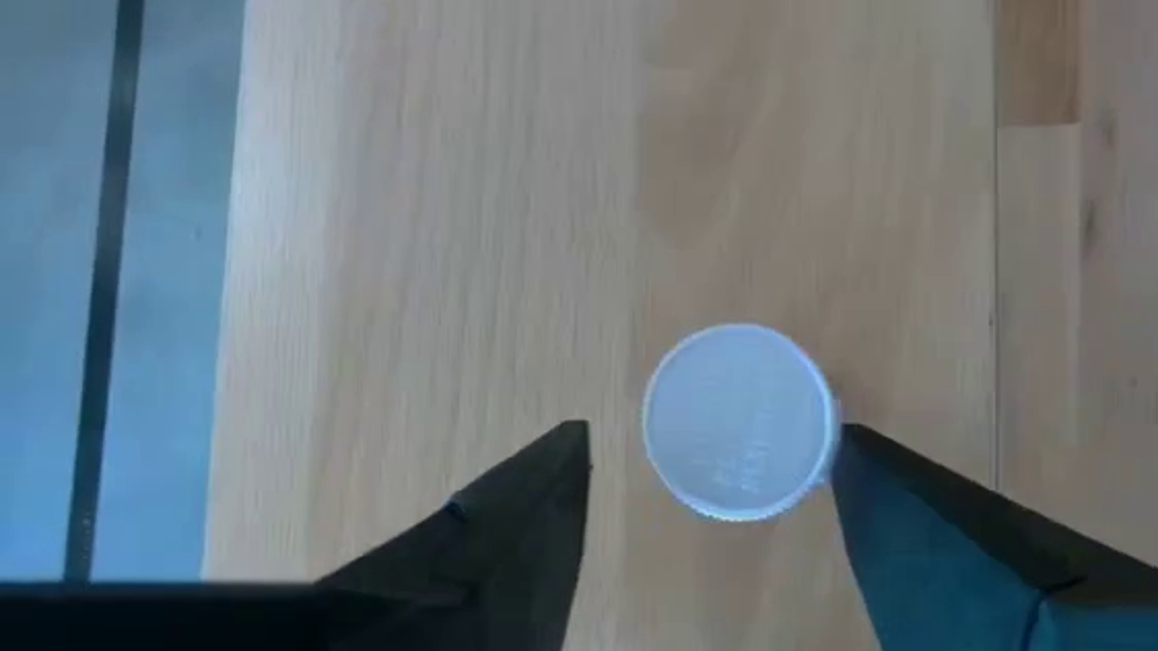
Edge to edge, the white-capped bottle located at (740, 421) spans 2.5 cm.
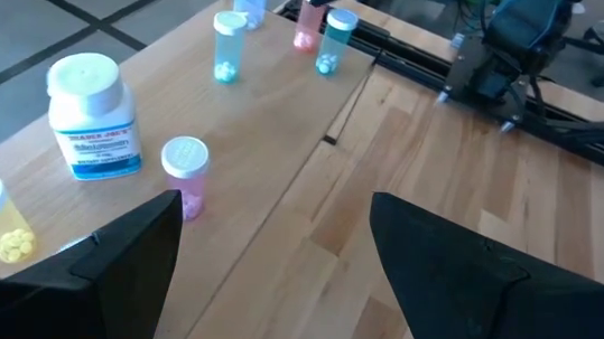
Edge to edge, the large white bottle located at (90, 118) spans 5.0 cm.
